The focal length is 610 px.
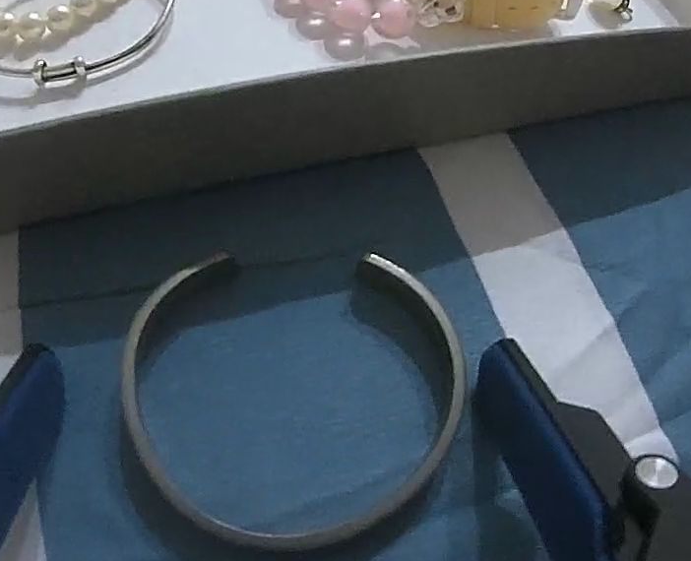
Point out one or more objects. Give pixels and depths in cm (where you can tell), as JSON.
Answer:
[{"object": "silver bangle", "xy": [118, 56]}, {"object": "grey tray", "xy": [176, 184], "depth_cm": 13.4}, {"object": "pink bead bracelet", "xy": [334, 11]}, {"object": "grey open cuff bangle", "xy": [168, 480]}]

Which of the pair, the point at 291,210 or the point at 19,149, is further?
the point at 291,210

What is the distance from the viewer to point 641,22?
0.196 metres

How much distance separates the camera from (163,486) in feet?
0.338

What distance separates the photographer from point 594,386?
0.126 m

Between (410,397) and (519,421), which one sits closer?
(519,421)

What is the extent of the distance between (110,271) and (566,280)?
106mm

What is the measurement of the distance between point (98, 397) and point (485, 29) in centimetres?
15.4

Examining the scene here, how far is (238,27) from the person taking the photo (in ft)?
0.565

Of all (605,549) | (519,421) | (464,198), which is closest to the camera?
(605,549)

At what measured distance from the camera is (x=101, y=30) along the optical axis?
0.167 metres

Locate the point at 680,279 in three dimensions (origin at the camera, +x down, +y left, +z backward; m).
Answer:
(0.002, -0.089, -0.142)

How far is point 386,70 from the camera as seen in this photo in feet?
0.400

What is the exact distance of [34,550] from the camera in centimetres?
9.7

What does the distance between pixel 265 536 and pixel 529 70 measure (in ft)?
0.386

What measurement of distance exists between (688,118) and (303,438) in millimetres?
158

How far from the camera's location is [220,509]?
0.352 ft

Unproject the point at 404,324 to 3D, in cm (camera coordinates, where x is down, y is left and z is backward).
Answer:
(0.9, -1.3, -13.0)
